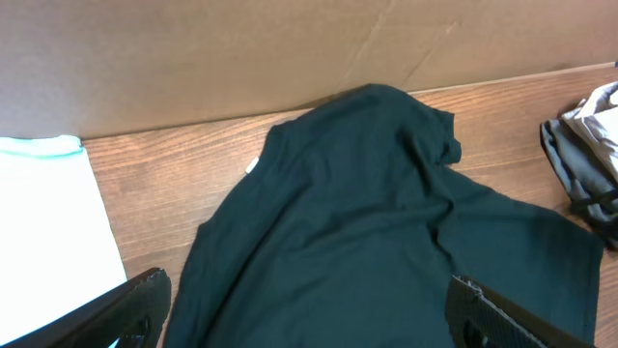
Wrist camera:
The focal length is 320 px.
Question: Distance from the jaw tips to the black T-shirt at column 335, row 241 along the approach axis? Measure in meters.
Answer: Roughly 0.286 meters ahead of the tips.

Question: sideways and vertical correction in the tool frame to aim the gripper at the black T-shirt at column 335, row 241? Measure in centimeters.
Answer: You'd move 3.6 centimeters right and 20.6 centimeters down.

